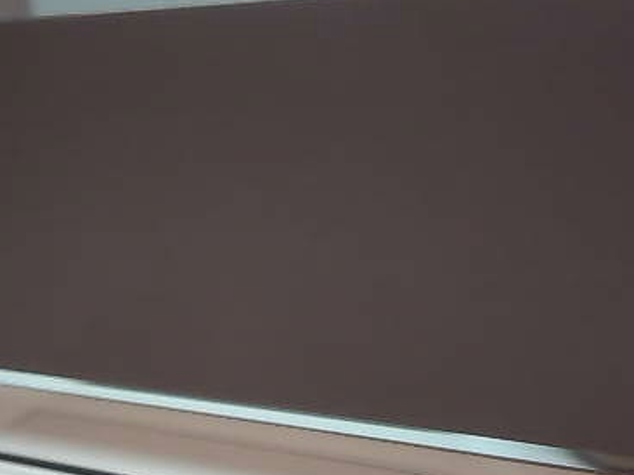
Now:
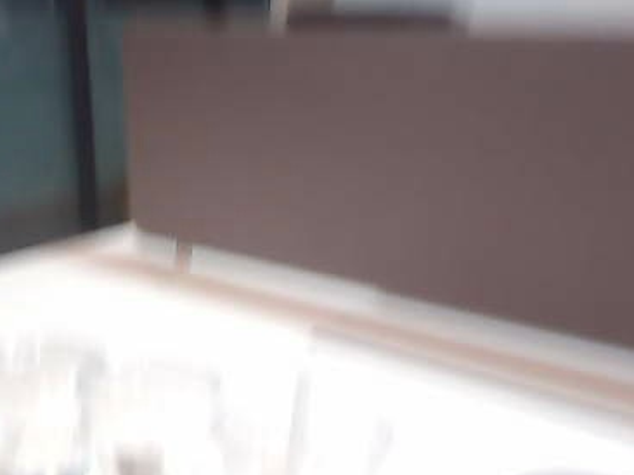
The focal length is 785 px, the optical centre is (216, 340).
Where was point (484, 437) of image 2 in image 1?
out of view
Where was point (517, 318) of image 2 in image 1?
[228, 393]
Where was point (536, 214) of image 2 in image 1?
[227, 267]
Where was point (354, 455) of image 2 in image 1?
out of view
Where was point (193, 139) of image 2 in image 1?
out of view
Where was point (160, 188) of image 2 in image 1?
out of view
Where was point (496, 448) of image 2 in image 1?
out of view
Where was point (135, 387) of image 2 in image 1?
out of view
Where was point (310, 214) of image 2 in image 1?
out of view
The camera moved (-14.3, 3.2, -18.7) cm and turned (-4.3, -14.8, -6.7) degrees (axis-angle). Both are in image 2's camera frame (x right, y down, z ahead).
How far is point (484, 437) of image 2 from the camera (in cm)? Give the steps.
Match in image 1: out of view, so can't triangulate
Estimated depth ≈ 68.4 cm
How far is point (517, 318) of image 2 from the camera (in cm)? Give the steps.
Match in image 1: (228, 393)
Lens distortion: small
Without the rotation = (228, 393) rotated by (4.3, 14.8, 6.7) degrees = (433, 348)
Shift in x = 433 - 517 = -84 px
Pixels from centre = 433 - 216 = 217 px
Depth = (focal length · move right - pixels from centre · move ahead) / shift = (785 · (-14.3) - 217 · (-18.7)) / (-84) = (-11225.5 - (-4057.9)) / (-84) = -7167.6 / (-84) = 85.3 cm
